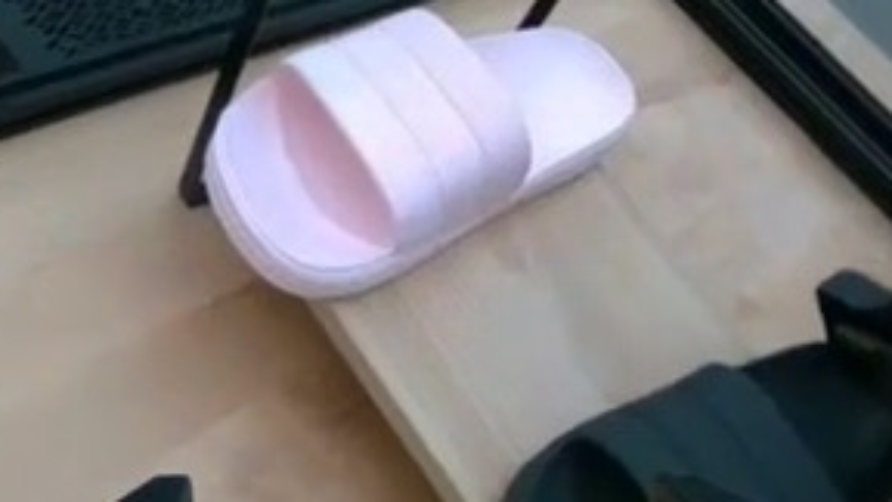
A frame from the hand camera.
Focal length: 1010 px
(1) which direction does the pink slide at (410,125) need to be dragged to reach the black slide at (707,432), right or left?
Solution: right
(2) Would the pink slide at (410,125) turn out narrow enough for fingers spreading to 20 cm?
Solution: yes
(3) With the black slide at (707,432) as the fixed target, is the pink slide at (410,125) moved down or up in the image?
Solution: down
